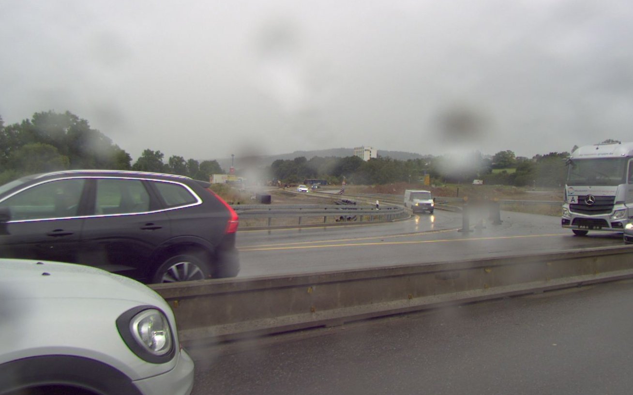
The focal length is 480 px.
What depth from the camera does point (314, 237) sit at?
1466 cm

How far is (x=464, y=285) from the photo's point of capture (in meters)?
6.74

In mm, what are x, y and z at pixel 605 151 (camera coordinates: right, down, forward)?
(11113, -1685, 18991)

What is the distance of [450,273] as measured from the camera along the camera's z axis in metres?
6.56

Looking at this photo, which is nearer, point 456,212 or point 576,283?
point 576,283

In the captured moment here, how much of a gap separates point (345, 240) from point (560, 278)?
22.4 feet

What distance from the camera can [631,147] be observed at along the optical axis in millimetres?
18808

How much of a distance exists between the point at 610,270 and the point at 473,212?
1479 cm

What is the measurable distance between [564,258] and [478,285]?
7.60ft

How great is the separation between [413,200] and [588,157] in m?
26.3

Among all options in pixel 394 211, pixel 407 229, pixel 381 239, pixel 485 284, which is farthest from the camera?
pixel 394 211

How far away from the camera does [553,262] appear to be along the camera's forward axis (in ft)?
26.4

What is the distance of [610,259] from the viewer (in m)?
8.99

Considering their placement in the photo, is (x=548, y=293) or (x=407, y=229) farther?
(x=407, y=229)

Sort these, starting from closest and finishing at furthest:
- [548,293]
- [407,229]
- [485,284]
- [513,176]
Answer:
[485,284], [548,293], [407,229], [513,176]

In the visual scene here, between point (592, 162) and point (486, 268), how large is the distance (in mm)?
15090

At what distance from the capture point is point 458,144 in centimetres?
2371

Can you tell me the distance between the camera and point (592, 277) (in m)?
8.54

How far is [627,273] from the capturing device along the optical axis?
9.50 m

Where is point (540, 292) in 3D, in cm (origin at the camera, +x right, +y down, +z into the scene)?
(344, 139, 753)

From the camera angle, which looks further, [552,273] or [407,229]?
[407,229]

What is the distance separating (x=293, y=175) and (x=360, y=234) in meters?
10.2

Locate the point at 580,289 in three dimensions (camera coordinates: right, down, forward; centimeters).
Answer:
(433, 144, 811)
